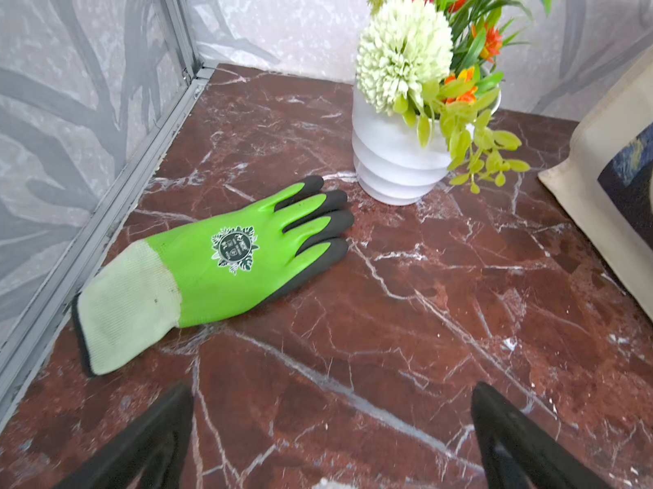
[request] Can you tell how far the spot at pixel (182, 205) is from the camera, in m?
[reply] Approximately 0.288 meters.
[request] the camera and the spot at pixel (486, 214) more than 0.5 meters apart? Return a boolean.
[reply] False
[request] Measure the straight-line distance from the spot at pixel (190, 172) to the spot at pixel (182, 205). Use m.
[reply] Somewhere around 0.044 meters.
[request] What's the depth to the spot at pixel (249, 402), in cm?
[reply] Close to 20.4 centimeters.
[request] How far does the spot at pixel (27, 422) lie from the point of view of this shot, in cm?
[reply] Roughly 18.9 centimeters.
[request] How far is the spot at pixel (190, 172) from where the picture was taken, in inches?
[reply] The spot at pixel (190, 172) sits about 12.2 inches away.
